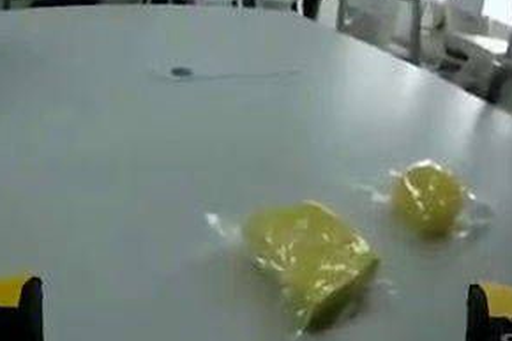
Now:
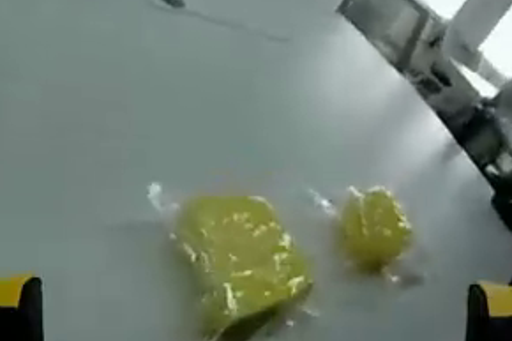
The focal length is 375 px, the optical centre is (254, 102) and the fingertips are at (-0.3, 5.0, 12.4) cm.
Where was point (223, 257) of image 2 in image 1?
[293, 258]
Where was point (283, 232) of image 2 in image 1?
[343, 224]
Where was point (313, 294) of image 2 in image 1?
[382, 267]
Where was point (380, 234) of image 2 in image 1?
[437, 204]
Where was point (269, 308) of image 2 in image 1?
[342, 289]
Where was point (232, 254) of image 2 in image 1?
[301, 253]
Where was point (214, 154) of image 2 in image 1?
[260, 181]
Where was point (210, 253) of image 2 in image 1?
[280, 257]
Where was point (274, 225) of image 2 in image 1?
[333, 220]
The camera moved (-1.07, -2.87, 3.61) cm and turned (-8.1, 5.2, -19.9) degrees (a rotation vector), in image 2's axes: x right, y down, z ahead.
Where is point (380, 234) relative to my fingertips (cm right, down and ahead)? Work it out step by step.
Match in image 1: (437, 204)
Lens distortion: too large to triangulate
Depth by eye ≈ 32.9 cm
Right of the camera ≈ 12.0 cm
Down from the camera ≈ 12.6 cm
From the fingertips = (right, down, depth) - fingertips = (12.0, 12.6, 32.9) - (-0.3, 5.0, 12.4) = (12.3, 7.6, 20.5) cm
Would the fingertips close on that exact spot? no
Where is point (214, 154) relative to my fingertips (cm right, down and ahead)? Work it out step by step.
Match in image 1: (260, 181)
Lens distortion: small
With the camera's turn undone = (260, 181) rotated by (8.1, -5.2, 19.9) degrees = (209, 120)
Disparity in y = 120 - 154 = -34 px
Pixels from centre = 120 - 102 = 18 px
Depth = (focal length · move down - pixels from centre · move ahead) / disparity = (375 · (-2.87) - 18 · 3.61) / (-34) = (-1076.25 - 64.98) / (-34) = -1141.23 / (-34) = 33.6 cm
Right of the camera = (x - centre x) · depth / focal length = (214 - 254) · 33.6 / 375 = -3.6 cm
Down from the camera = (y - centre y) · depth / focal length = (154 - 102) · 33.6 / 375 = 4.7 cm
From the fingertips = (right, down, depth) - fingertips = (-3.6, 4.7, 33.6) - (-0.3, 5.0, 12.4) = (-3.3, -0.3, 21.2) cm
Would the fingertips close on that exact spot? no
